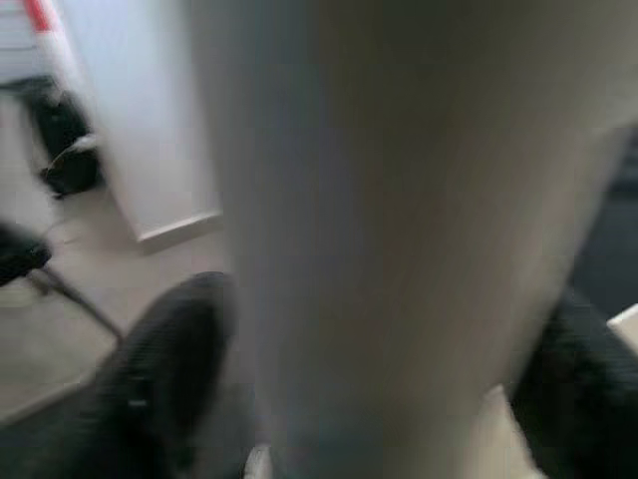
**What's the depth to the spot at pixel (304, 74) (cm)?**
about 4.7 cm

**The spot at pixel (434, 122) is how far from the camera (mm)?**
about 46 mm

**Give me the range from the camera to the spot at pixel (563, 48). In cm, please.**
about 4.3 cm

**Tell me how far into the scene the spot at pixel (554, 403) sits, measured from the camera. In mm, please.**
about 67 mm

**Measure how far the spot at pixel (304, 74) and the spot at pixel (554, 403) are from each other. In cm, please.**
about 6.6 cm

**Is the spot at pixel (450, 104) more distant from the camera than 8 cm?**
no

